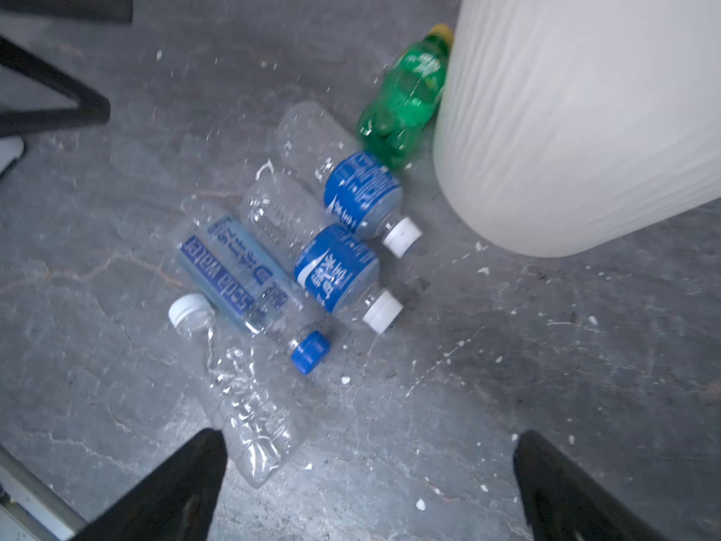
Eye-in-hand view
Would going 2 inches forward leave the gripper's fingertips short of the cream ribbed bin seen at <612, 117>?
yes
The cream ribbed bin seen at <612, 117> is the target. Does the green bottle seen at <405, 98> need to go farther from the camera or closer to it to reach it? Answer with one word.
closer
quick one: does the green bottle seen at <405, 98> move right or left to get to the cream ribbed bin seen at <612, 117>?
right
